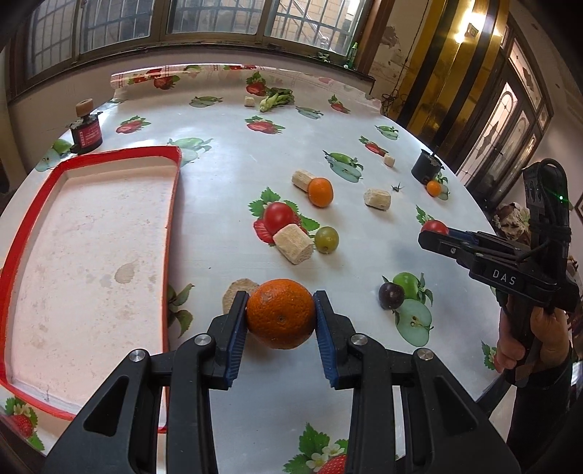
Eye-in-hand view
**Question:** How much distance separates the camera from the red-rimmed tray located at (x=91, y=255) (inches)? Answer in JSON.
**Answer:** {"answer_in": 6.4}

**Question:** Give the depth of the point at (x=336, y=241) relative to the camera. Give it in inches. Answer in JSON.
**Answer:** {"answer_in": 8.7}

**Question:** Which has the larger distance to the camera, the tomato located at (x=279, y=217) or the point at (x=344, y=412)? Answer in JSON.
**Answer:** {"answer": "tomato located at (x=279, y=217)"}

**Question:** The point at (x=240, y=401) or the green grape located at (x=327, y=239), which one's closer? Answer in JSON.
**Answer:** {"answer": "point at (x=240, y=401)"}

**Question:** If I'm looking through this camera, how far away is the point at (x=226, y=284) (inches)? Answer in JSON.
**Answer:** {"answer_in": 7.3}

